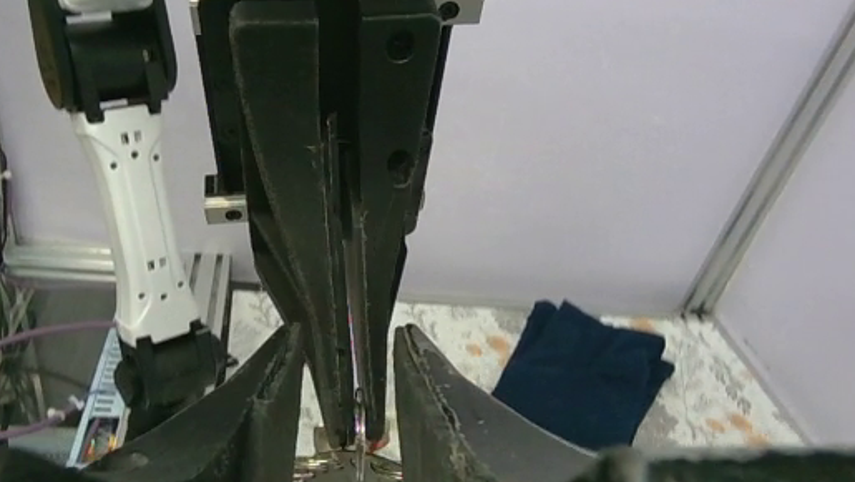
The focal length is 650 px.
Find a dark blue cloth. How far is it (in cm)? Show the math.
Position in the image: (581, 376)
Endpoints: (518, 342), (649, 404)
Apparent size = √((649 - 518)² + (404 - 342)²) = 145 px
True size ≈ 16.8 cm
Depth = focal length · true size / apparent size = 650 · 16.8 / 145 = 75.3 cm
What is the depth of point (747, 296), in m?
0.94
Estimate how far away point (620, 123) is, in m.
0.84
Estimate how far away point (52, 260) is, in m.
0.86
